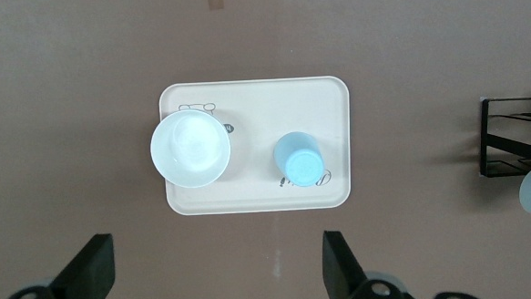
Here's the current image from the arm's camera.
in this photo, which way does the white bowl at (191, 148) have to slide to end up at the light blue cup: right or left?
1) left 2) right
2)
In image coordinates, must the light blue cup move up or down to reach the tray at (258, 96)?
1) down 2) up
2)
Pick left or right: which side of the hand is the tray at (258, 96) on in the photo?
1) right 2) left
1)
